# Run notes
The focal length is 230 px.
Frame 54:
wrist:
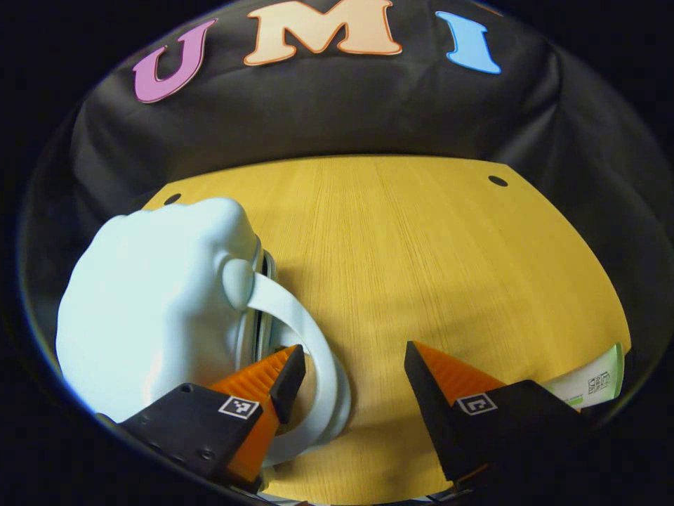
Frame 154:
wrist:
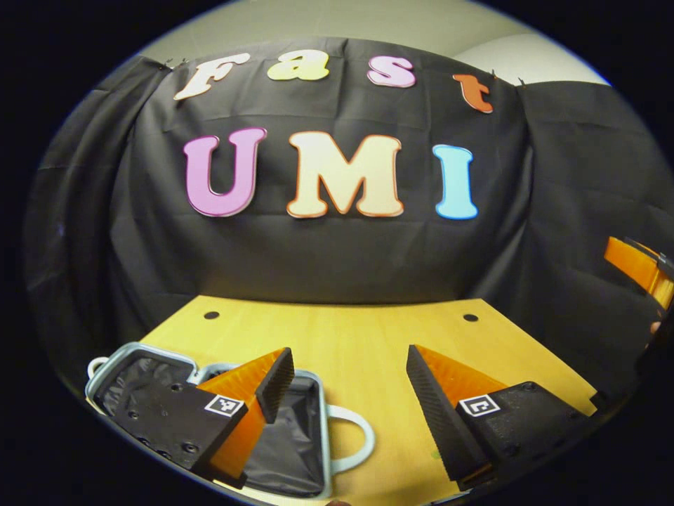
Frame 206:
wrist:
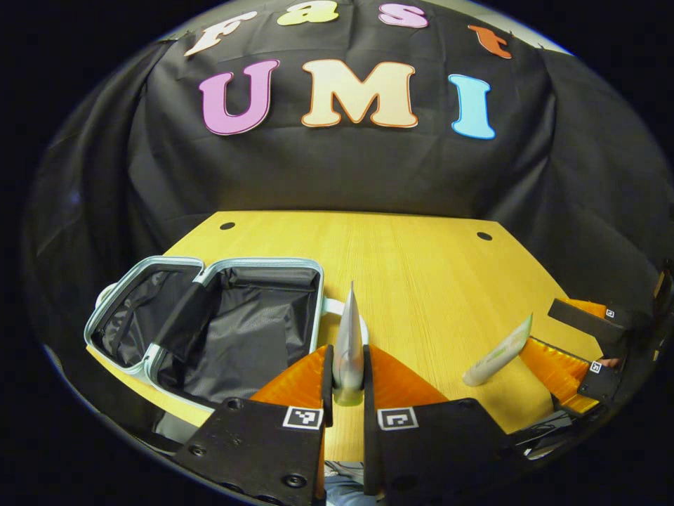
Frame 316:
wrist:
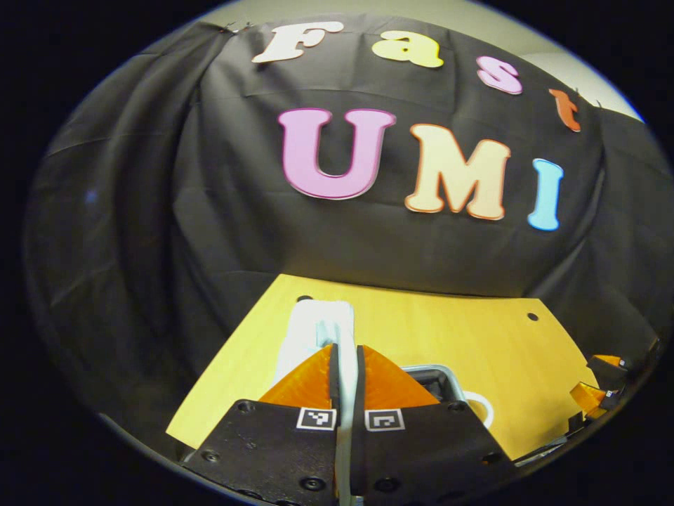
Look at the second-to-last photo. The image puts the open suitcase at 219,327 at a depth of 32 centimeters.
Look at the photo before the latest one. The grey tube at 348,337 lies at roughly 10 centimeters from the camera.
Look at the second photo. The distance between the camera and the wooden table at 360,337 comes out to 55 centimeters.
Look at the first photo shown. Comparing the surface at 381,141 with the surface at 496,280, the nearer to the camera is the surface at 496,280.
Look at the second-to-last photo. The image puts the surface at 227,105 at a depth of 52 centimeters.
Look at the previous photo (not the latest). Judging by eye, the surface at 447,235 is 62 centimeters from the camera.
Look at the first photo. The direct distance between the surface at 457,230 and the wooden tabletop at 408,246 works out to 9 centimeters.
